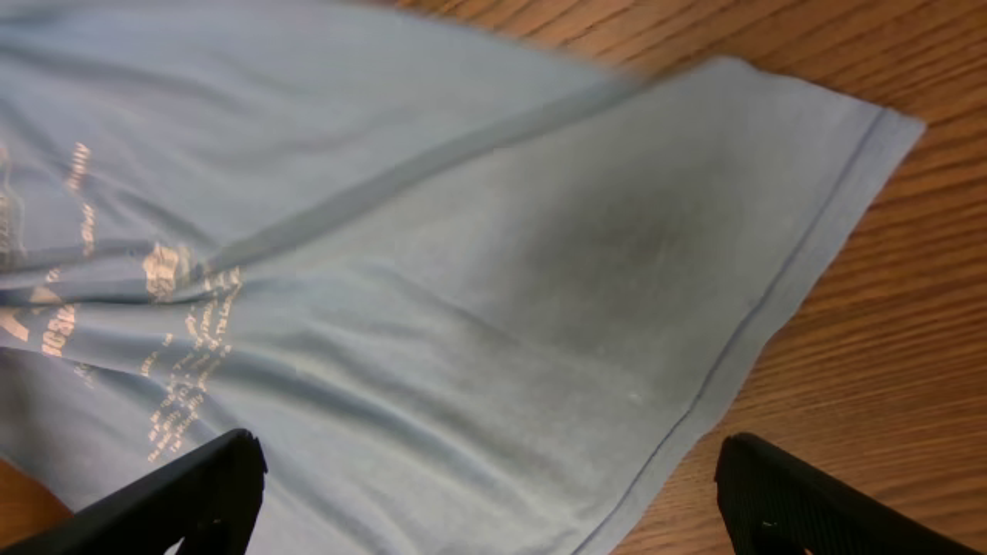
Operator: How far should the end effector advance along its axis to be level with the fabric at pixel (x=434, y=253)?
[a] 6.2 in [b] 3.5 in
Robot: [a]
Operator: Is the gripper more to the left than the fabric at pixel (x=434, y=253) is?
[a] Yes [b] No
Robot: [b]
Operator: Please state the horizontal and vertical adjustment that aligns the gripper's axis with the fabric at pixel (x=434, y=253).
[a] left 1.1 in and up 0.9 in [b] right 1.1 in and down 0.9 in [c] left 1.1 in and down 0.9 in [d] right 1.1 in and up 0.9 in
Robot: [c]
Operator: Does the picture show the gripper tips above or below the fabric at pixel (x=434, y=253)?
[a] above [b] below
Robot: [b]
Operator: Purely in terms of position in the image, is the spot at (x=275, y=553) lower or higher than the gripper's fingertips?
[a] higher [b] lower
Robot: [b]
